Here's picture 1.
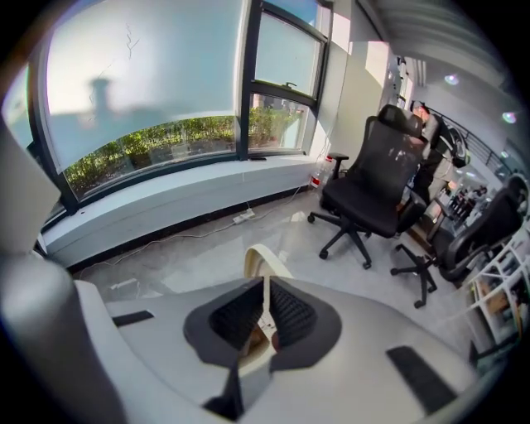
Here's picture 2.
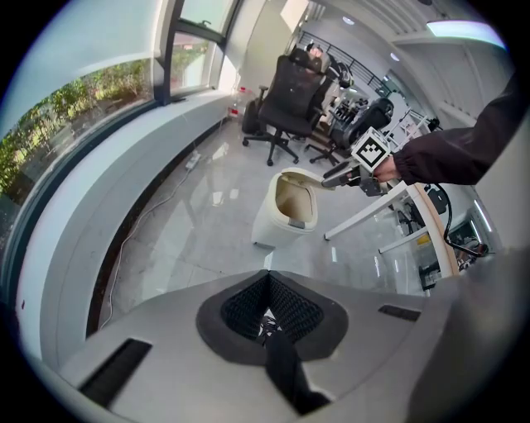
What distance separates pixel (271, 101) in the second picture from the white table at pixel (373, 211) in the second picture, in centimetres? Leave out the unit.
135.4
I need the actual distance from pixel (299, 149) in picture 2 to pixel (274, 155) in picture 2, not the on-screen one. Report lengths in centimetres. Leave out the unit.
57.8
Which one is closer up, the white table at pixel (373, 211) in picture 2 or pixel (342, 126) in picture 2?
white table at pixel (373, 211) in picture 2
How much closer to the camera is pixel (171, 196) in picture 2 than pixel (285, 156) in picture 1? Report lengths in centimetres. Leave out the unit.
63.5
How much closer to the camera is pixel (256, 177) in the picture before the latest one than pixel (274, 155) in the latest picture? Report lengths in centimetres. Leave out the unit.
33.2
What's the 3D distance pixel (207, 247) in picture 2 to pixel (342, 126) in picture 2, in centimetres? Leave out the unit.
186.1
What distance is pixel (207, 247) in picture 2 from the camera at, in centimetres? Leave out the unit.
65.3
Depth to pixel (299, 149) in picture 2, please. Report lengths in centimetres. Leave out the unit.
166.1
